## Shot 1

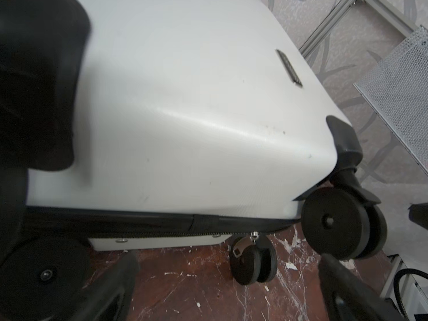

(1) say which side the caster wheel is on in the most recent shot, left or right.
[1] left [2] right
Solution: 2
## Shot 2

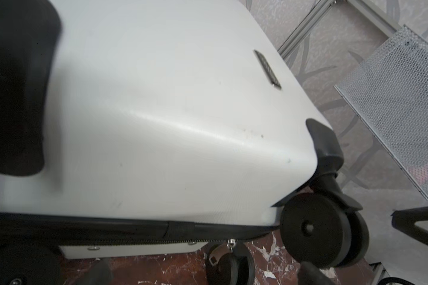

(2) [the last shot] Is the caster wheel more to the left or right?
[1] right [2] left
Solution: 1
